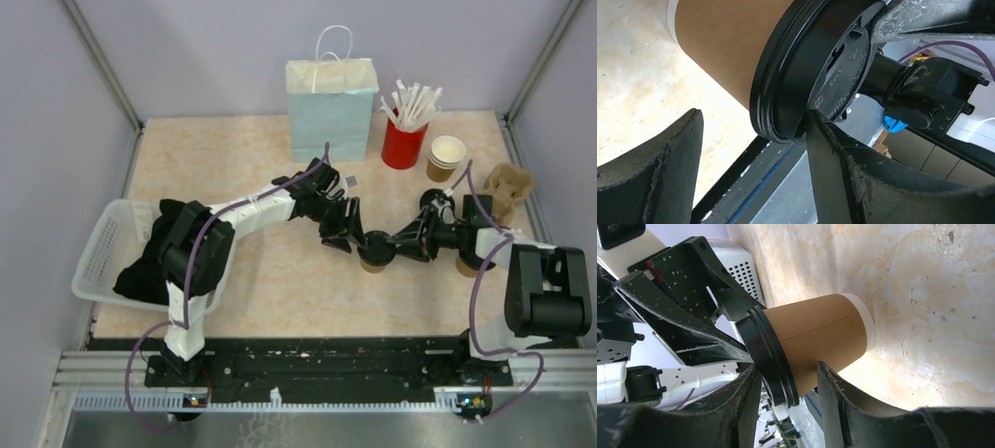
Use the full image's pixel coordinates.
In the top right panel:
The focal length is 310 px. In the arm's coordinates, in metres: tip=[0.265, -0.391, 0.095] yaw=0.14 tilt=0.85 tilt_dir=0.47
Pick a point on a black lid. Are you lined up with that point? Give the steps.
Black lid: pixel (818, 61)
Spot straight below the gripper: (752, 115)
Error right in the picture ≈ 0.010 m
Error up in the picture ≈ 0.037 m
Picture right, in the arm's axes = (cos(yaw), sin(yaw)) = (cos(0.14), sin(0.14)) = (0.990, 0.140)
Picture up, in the arm's axes = (-sin(yaw), cos(yaw)) = (-0.140, 0.990)
Move = error right · picture right + error up · picture up = 0.010 · (0.990, 0.140) + 0.037 · (-0.140, 0.990) = (0.005, 0.038) m
Target = tip + move = (0.265, -0.391) + (0.005, 0.038) = (0.270, -0.353) m
Distance to move = √(0.005² + 0.038²) = 0.038 m
Lined up (within 0.02 m)? 0.038 ≥ 0.02, so no
